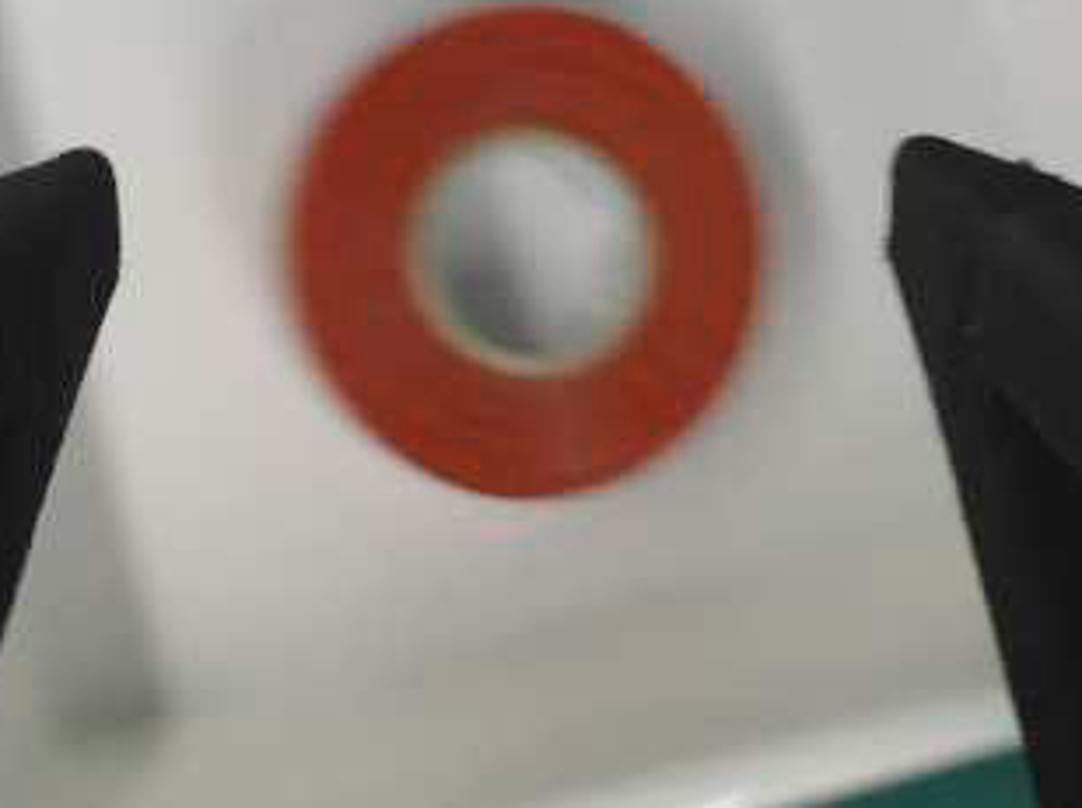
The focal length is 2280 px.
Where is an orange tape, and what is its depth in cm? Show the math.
Location: (509, 68)
Edges: (358, 82), (695, 418)
Size in the image = √((695 − 358)² + (418 − 82)²) = 476 px
Real size ≈ 7.2 cm
Distance = focal length × real size ÷ size in the image = 2280 × 7.2 ÷ 476 = 34.5 cm
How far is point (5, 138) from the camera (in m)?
0.343
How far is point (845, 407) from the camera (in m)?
0.367
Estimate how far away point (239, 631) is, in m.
0.345
